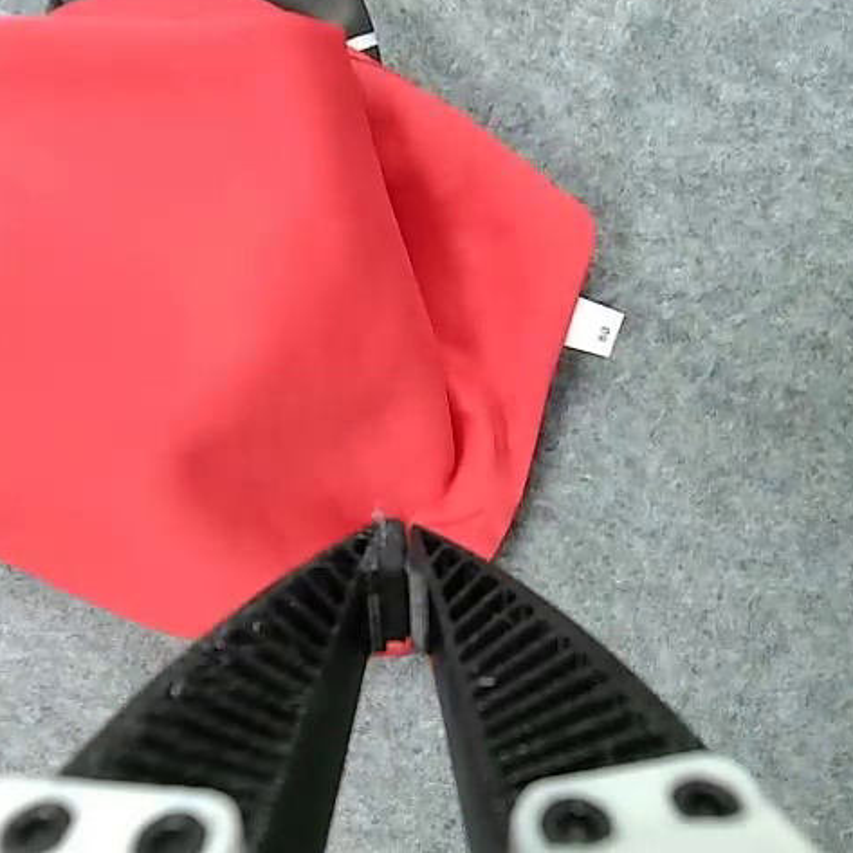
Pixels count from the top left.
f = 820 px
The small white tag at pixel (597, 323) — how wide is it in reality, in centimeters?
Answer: 1.5 centimeters
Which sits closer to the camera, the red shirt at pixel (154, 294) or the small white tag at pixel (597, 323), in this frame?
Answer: the red shirt
